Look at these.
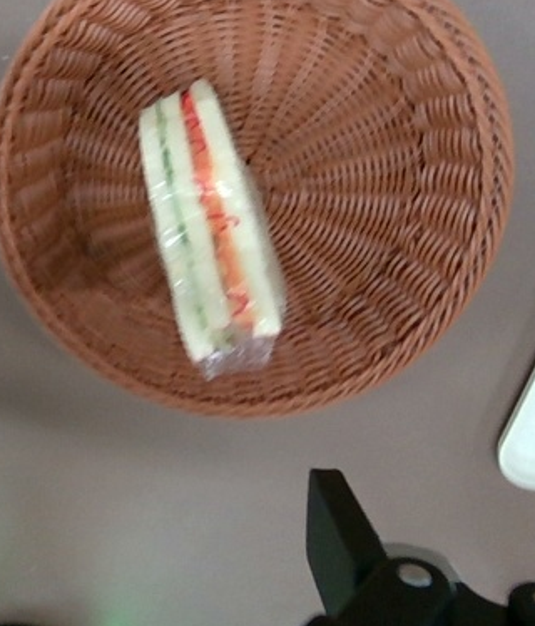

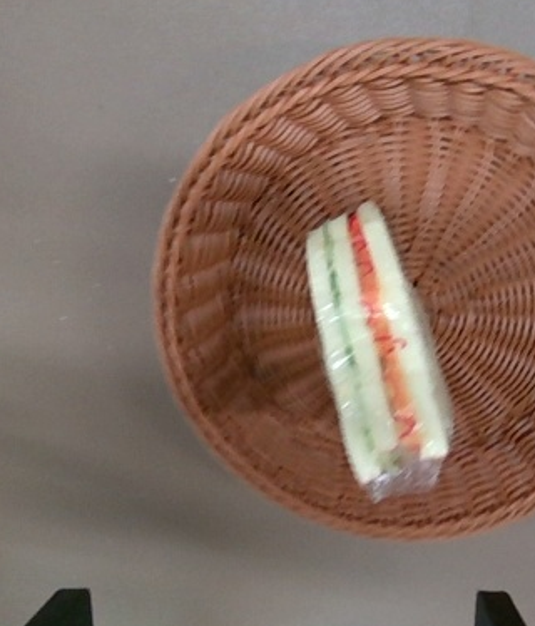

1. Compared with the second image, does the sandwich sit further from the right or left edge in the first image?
right
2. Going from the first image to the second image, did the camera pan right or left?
left
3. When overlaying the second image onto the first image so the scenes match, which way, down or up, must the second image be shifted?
up
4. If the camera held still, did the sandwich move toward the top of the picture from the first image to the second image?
no
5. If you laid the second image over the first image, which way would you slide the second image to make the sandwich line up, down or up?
up
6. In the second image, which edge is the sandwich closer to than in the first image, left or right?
right
